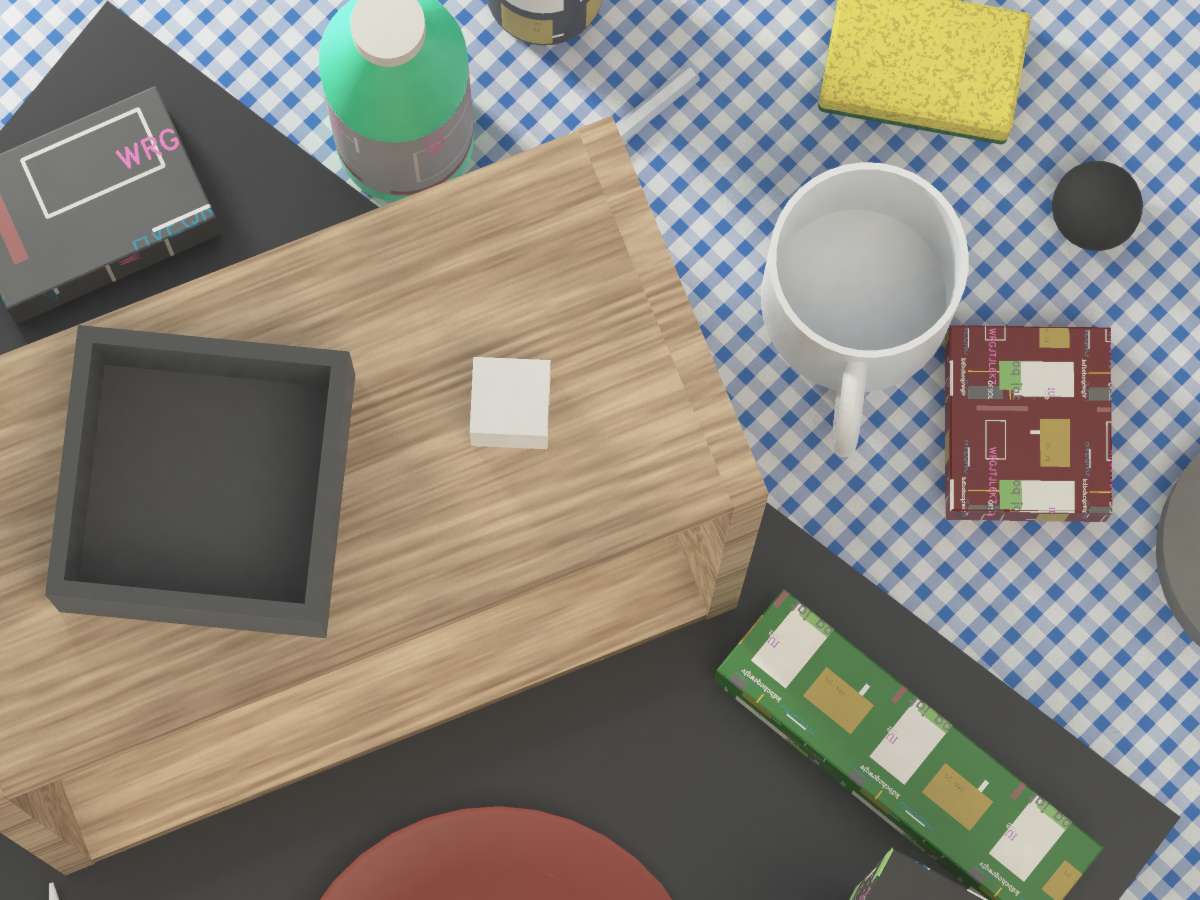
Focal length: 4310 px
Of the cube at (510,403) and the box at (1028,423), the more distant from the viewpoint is the box.
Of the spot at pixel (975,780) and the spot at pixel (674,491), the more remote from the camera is the spot at pixel (975,780).
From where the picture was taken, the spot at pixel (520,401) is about 1.56 meters away.
